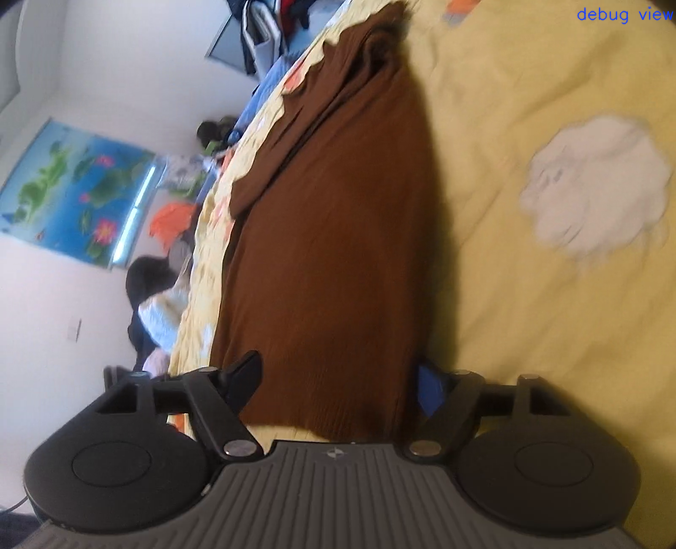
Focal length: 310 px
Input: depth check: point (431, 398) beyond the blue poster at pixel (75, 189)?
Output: no
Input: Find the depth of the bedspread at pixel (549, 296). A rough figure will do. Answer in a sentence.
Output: Measured from the camera, the bedspread at pixel (549, 296) is 0.1 metres away.
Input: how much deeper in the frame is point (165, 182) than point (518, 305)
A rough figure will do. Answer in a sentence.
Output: The additional distance from the camera to point (165, 182), beyond point (518, 305), is 2.2 metres.
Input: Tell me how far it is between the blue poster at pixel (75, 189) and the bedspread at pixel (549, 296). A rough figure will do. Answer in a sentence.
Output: The direct distance between the blue poster at pixel (75, 189) and the bedspread at pixel (549, 296) works out to 3.0 metres.
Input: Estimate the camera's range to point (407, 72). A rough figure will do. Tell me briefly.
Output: Point (407, 72) has a depth from the camera of 0.2 metres.
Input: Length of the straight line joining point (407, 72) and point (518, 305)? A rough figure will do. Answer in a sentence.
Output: Measured point to point, point (407, 72) and point (518, 305) are 0.2 metres apart.
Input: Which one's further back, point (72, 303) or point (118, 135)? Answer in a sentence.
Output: Measured from the camera, the farther of point (72, 303) and point (118, 135) is point (118, 135).
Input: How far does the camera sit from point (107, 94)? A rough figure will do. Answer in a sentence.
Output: By my estimate, point (107, 94) is 2.0 metres from the camera.
